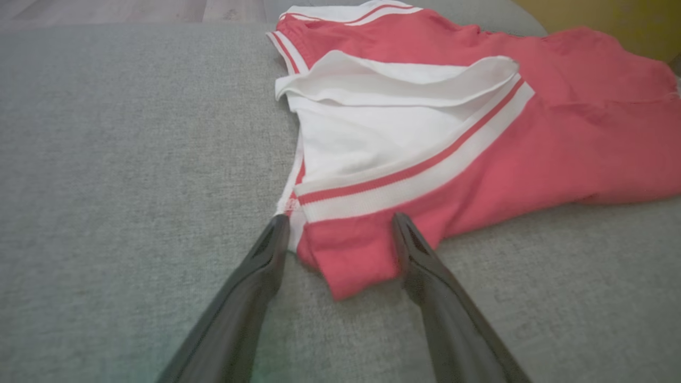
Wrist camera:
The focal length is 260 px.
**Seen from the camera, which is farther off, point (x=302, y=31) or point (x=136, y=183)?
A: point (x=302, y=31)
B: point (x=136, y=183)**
A

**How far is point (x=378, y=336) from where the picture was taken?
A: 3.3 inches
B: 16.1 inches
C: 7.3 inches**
A

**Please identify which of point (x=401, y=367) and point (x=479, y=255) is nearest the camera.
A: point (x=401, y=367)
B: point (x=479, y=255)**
A

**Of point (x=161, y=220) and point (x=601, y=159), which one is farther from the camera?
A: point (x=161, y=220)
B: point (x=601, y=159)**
B

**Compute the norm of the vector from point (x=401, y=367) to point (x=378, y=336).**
0.4 inches

